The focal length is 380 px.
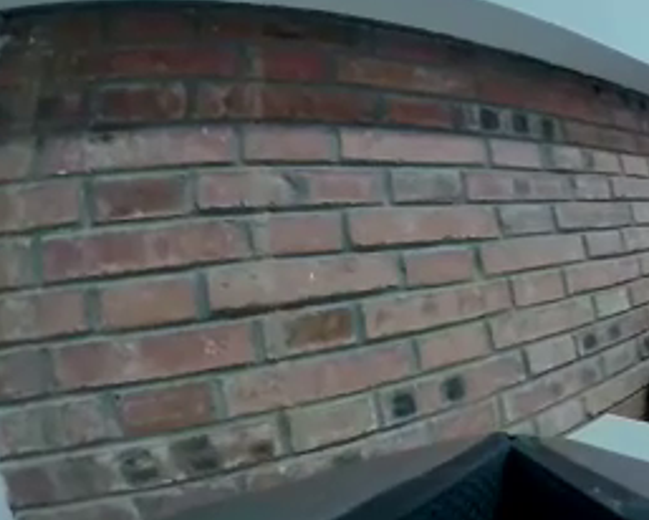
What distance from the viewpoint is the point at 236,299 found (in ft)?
1.560

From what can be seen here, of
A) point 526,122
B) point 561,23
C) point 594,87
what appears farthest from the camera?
point 594,87

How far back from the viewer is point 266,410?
464 millimetres

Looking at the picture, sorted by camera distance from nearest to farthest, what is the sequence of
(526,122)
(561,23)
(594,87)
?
1. (561,23)
2. (526,122)
3. (594,87)

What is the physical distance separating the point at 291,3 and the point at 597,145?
622mm

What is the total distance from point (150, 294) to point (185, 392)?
114 millimetres

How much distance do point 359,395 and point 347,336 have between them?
76mm

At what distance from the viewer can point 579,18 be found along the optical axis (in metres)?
0.455

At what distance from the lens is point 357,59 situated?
0.535m

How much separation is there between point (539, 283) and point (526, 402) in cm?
19.9

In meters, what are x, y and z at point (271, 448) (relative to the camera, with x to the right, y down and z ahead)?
(-0.074, 0.220, 0.459)

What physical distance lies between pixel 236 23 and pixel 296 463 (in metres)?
0.565

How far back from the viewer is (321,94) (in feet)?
1.708

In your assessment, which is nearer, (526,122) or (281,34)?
(281,34)

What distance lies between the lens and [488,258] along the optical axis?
0.539m

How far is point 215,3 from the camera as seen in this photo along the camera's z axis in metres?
0.489

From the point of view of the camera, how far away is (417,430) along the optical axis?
1.608 ft

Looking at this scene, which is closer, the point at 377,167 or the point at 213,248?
the point at 213,248

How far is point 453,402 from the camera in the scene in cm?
50.1

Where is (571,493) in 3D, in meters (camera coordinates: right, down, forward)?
(0.049, 0.053, 0.064)

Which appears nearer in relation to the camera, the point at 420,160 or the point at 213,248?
the point at 213,248

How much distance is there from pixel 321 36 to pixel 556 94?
1.489 ft

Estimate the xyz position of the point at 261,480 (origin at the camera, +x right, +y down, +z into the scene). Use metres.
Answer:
(-0.090, 0.258, 0.451)
